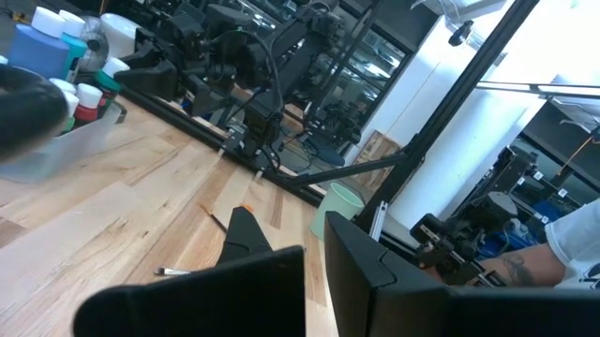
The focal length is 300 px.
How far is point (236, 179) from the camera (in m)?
0.672
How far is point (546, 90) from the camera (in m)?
3.030
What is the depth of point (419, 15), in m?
3.850
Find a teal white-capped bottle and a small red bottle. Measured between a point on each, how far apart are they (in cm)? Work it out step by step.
Teal white-capped bottle: pixel (76, 23), depth ~ 38.9 cm
Small red bottle: pixel (88, 93), depth ~ 37.2 cm
Difference across the image ~ 9.9 cm
Depth difference = 38.9 - 37.2 = 1.7 cm
Distance = sqrt(difference across the image**2 + depth difference**2) = sqrt(9.9**2 + 1.7**2) = 10.0 cm
